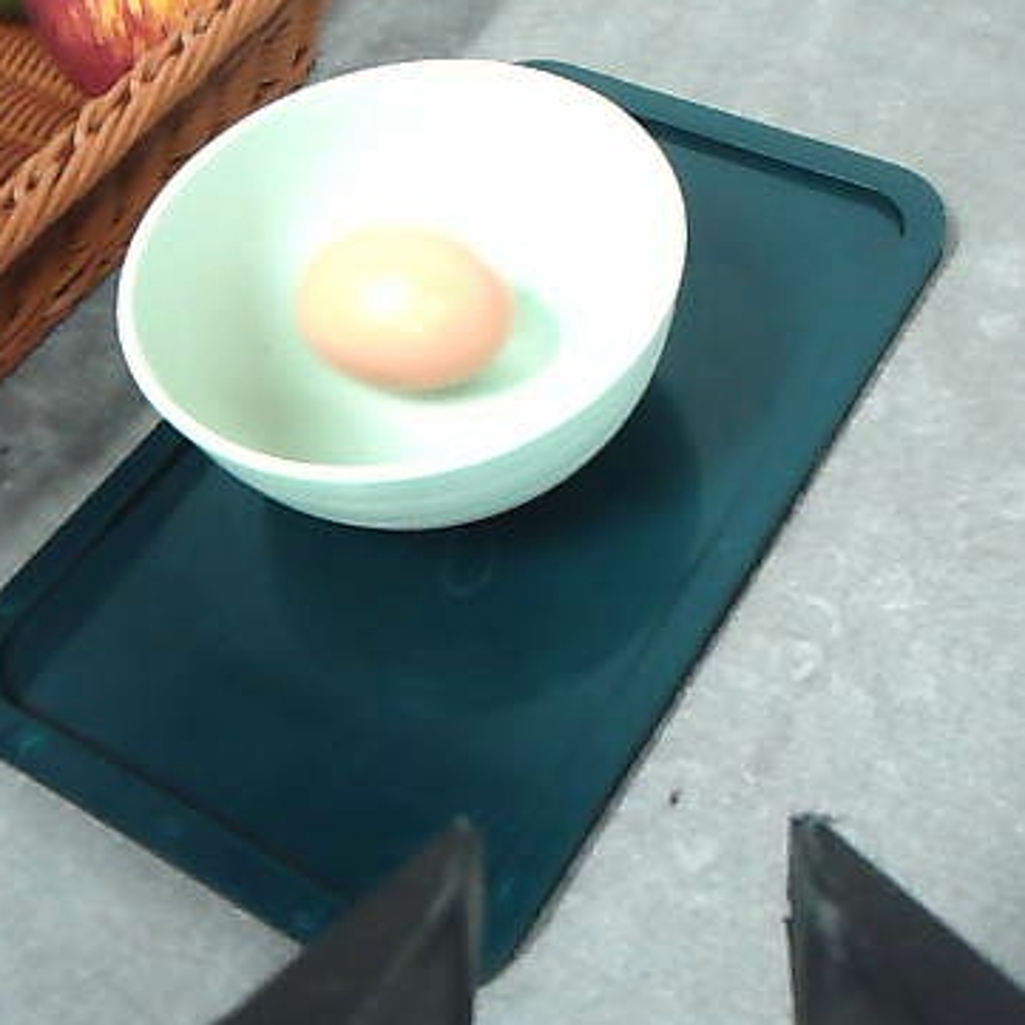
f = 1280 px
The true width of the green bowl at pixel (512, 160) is 5 in.
